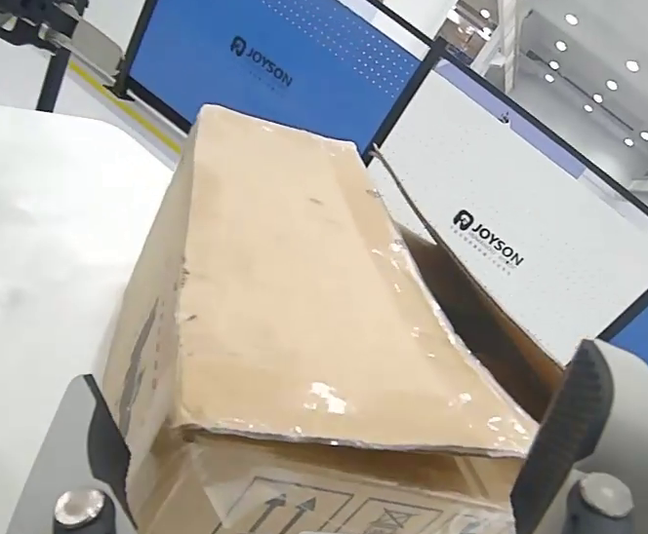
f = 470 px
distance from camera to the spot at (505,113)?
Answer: Close to 227 cm.
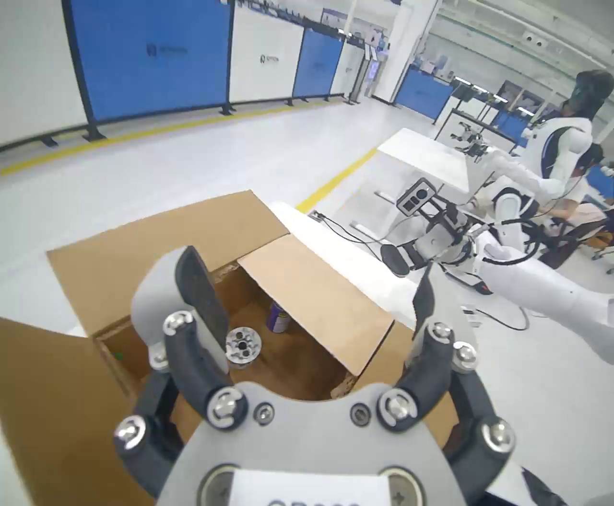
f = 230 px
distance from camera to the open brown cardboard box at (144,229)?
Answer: Close to 31 cm.
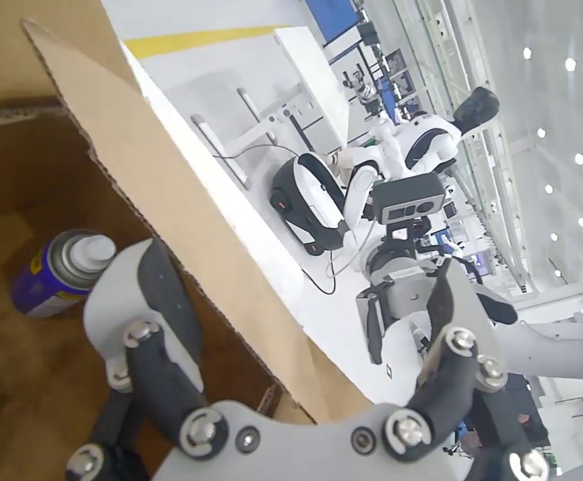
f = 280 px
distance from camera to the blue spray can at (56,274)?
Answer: Close to 16 cm.
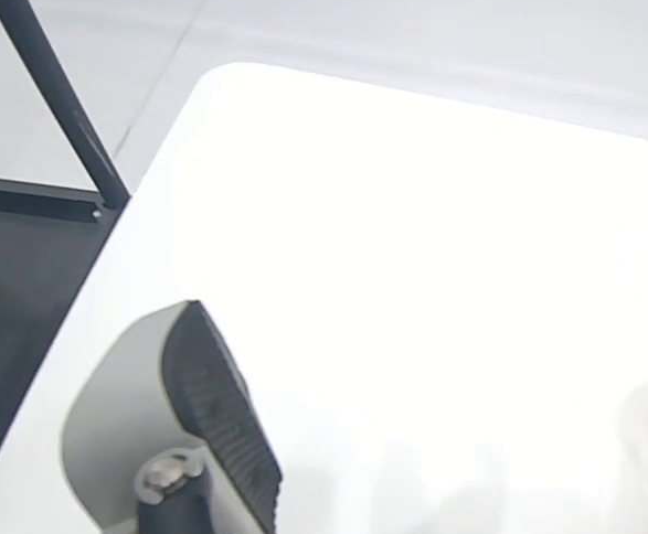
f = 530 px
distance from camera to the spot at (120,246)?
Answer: Close to 32 cm.
